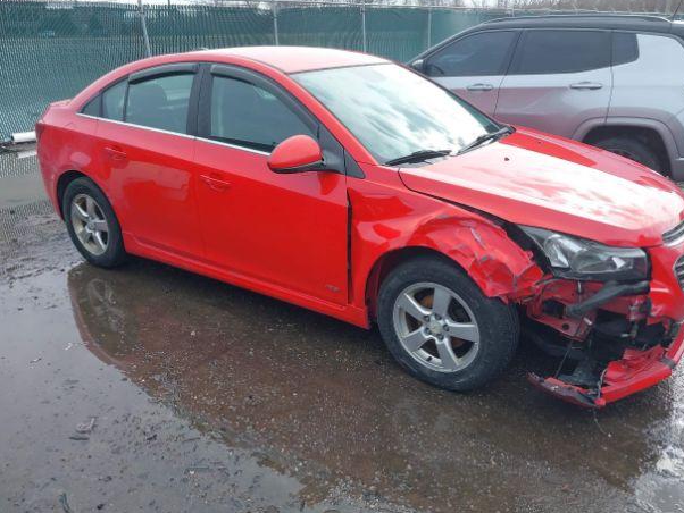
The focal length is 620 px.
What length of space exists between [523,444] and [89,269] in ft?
12.1

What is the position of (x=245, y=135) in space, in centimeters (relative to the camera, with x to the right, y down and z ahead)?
(-59, -75, 382)

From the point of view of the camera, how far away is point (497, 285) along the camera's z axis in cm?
291

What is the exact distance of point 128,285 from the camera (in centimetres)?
473

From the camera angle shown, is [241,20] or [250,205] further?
[241,20]

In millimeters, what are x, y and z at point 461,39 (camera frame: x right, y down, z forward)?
(1344, -2439, 6938)

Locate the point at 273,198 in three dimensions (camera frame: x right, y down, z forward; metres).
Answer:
(-0.40, -0.34, 3.60)

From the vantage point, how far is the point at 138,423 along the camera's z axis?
10.3ft

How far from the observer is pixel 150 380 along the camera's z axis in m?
3.51

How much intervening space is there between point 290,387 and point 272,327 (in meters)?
0.71

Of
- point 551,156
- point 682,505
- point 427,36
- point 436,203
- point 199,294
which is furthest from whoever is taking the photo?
point 427,36

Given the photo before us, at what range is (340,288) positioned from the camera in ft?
11.6

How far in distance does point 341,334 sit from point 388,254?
0.85 m

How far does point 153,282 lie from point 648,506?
361cm

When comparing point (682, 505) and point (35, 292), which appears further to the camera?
point (35, 292)

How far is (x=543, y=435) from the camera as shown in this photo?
2999mm

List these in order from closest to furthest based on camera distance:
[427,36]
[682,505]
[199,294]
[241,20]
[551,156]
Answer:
[682,505] → [551,156] → [199,294] → [241,20] → [427,36]

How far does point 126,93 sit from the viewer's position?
178 inches

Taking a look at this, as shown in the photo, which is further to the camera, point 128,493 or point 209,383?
point 209,383

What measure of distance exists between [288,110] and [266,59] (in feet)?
1.74

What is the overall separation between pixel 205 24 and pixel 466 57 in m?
6.73

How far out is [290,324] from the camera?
4.08 meters

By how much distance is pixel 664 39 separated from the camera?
5.91 m
